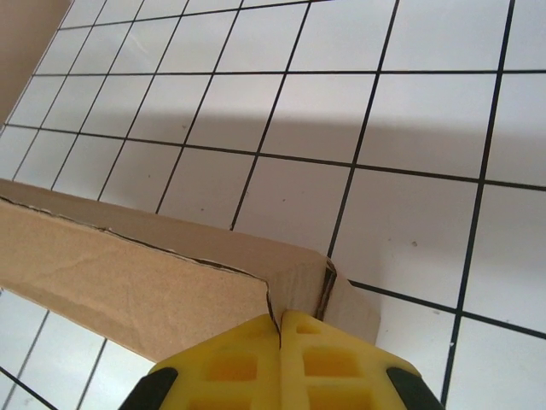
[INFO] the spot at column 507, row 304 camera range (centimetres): 22
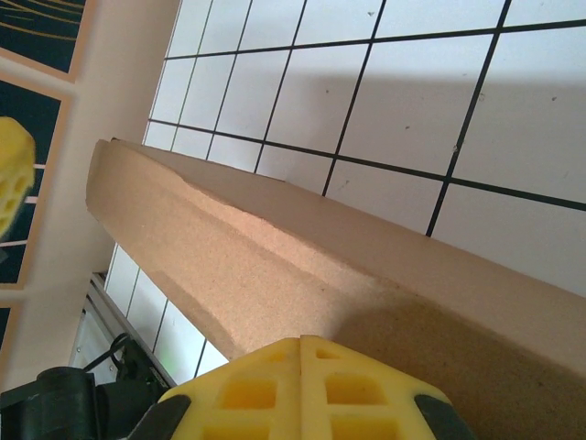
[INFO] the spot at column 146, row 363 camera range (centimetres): 47
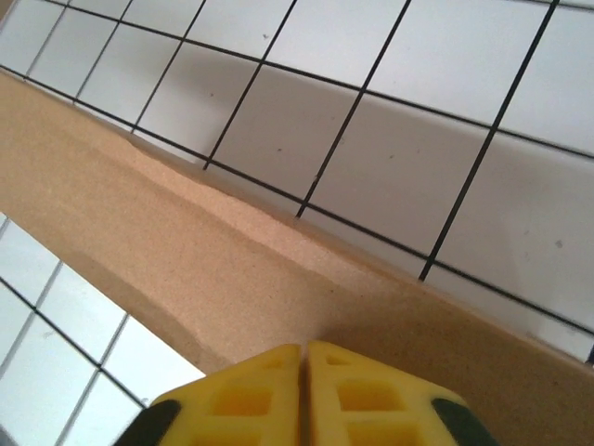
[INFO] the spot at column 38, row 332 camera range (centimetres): 34
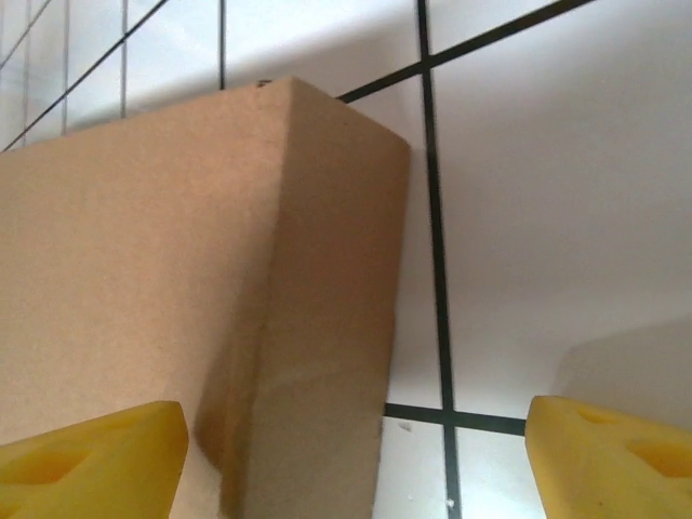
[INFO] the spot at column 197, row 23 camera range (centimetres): 21
